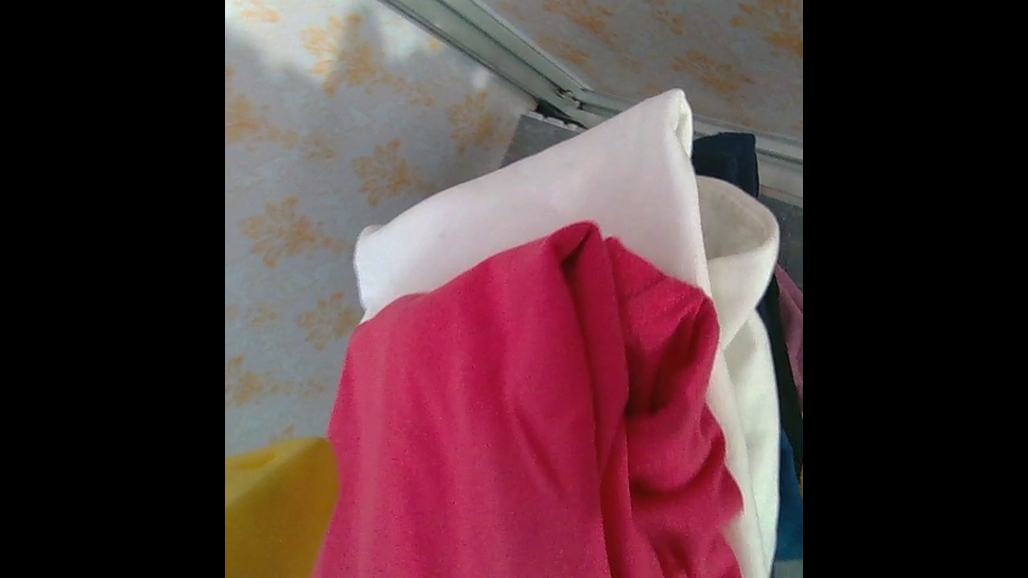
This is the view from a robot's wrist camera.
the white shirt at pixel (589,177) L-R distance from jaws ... 0.7 cm right
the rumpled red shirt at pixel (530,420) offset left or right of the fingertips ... 1.0 cm left
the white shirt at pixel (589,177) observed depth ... 18.9 cm
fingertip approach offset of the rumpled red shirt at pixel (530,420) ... 2.5 cm
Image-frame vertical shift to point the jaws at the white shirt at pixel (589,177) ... up
